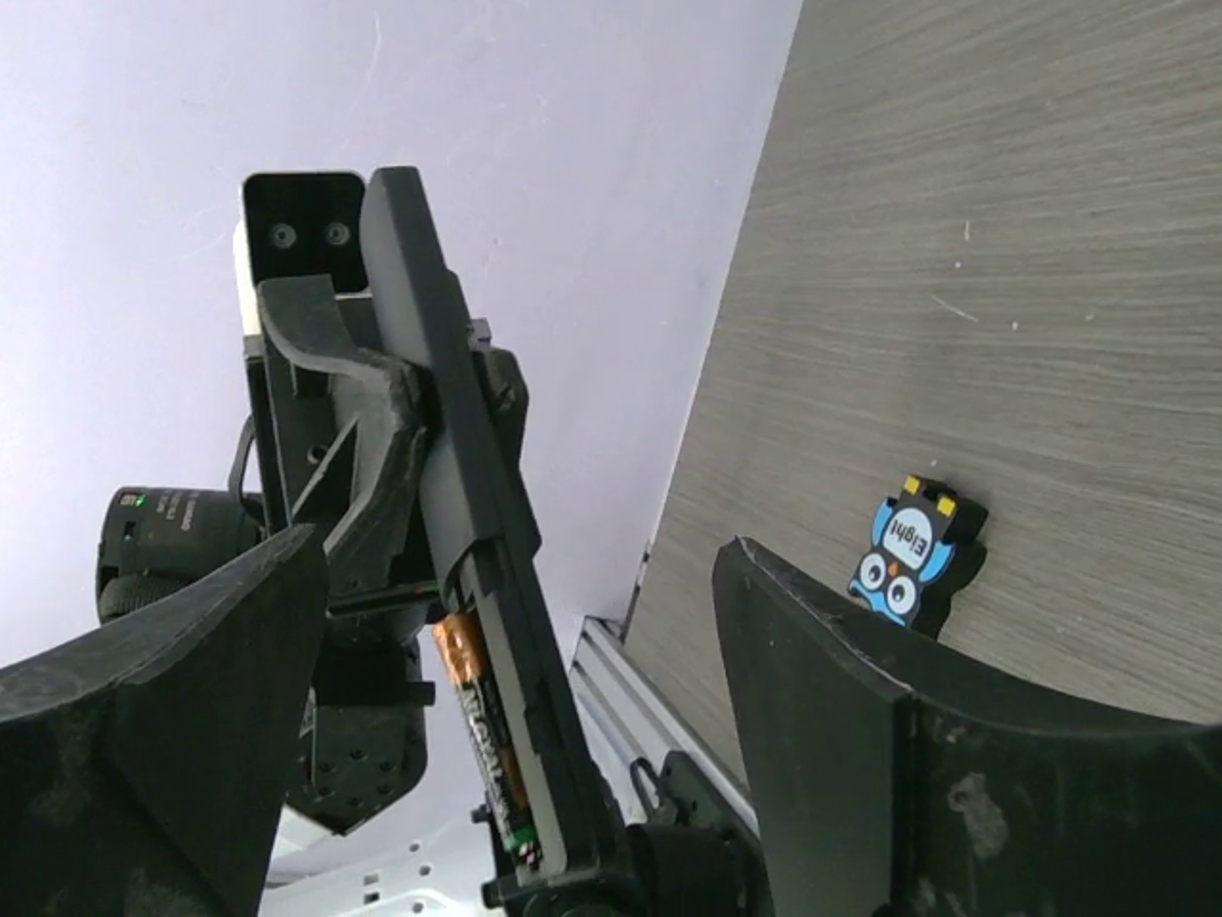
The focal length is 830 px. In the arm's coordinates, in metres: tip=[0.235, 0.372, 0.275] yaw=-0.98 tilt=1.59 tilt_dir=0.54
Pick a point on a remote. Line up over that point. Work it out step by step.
Remote: pixel (438, 411)
Going straight down, the gripper lands at: (518, 554)
Gap right in the picture ≈ 0.005 m (measured parallel to the ground, though from here the point appears left of the landing spot)
Gap up in the picture ≈ 0.026 m
Picture right, in the arm's axes = (cos(yaw), sin(yaw)) = (cos(-0.98), sin(-0.98)) = (0.557, -0.830)
Picture up, in the arm's axes = (-sin(yaw), cos(yaw)) = (0.830, 0.557)
Move = gap right · picture right + gap up · picture up = 0.005 · (0.557, -0.830) + 0.026 · (0.830, 0.557) = (0.024, 0.010) m
Target = tip + move = (0.235, 0.372) + (0.024, 0.010) = (0.259, 0.382) m
Length of the move = √(0.024² + 0.010²) = 0.026 m
Lined up already (within 0.02 m)? 0.026 ≥ 0.02, so no
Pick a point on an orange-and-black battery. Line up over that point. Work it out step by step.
Orange-and-black battery: pixel (485, 711)
Going straight down, the gripper lands at: (518, 554)
Gap right in the picture ≈ -0.016 m
Gap up in the picture ≈ -0.023 m
Picture right, in the arm's axes = (cos(yaw), sin(yaw)) = (cos(-0.98), sin(-0.98)) = (0.557, -0.830)
Picture up, in the arm's axes = (-sin(yaw), cos(yaw)) = (0.830, 0.557)
Move = gap right · picture right + gap up · picture up = -0.016 · (0.557, -0.830) + (-0.023) · (0.830, 0.557) = (-0.028, 0.000) m
Target = tip + move = (0.235, 0.372) + (-0.028, 0.000) = (0.207, 0.372) m
Length of the move = √((-0.028)² + 0.000²) = 0.028 m
Lined up already (within 0.02 m)? 0.028 ≥ 0.02, so no
